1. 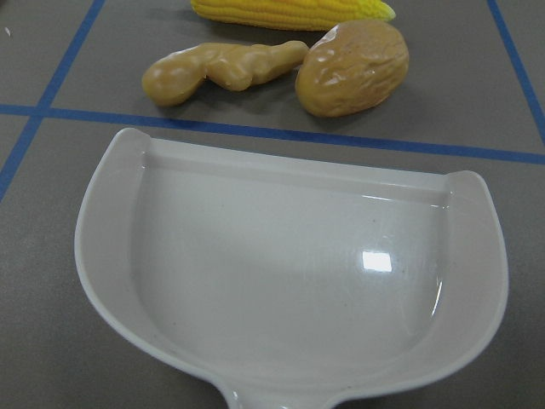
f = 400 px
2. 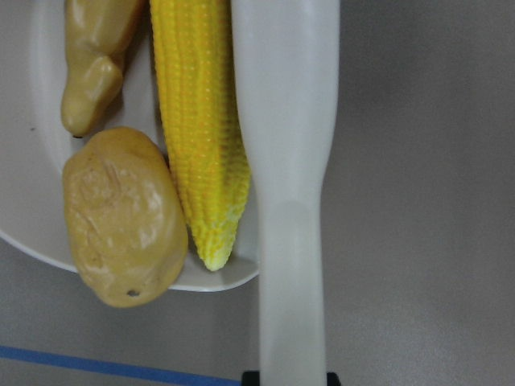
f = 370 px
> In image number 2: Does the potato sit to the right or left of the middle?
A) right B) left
B) left
